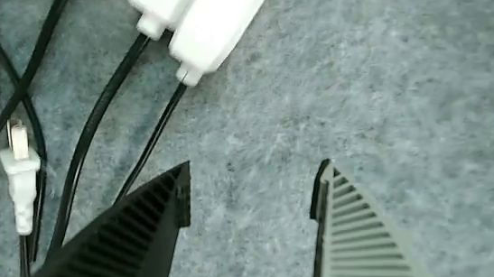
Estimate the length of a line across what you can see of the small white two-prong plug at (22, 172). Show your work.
Real span ≈ 4.5 cm
Opposite edges: (11, 120), (33, 217)
Span in pixels = √((33 − 11)² + (217 − 120)²) = 99 px
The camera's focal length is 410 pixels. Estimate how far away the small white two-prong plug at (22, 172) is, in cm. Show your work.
Depth = focal length × real span / span in pixels = 410 × 4.5 / 99 = 18.6 cm
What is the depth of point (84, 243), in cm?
9.2
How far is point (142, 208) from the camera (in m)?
0.11
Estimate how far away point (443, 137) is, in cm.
17.1
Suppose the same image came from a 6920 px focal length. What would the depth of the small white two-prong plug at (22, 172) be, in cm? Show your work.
Depth = focal length × real span / span in pixels = 6920 × 4.5 / 99 = 314.5 cm
